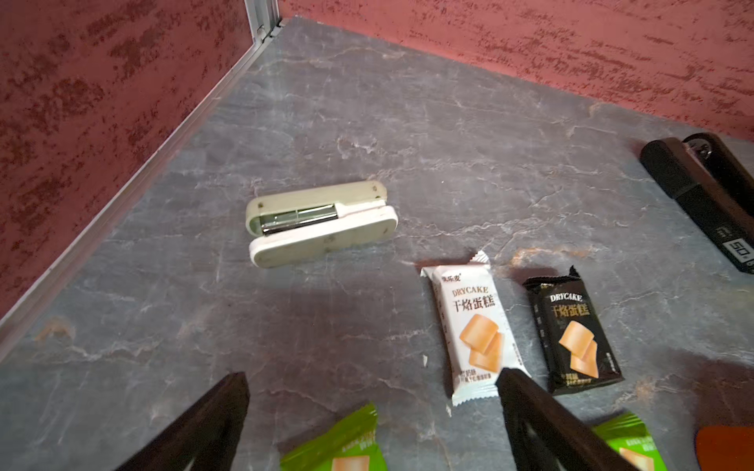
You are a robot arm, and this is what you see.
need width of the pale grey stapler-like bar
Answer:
Approximately 0.044 meters.
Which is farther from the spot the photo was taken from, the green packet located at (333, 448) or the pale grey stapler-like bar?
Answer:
The pale grey stapler-like bar.
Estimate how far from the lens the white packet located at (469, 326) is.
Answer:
Approximately 0.172 meters.
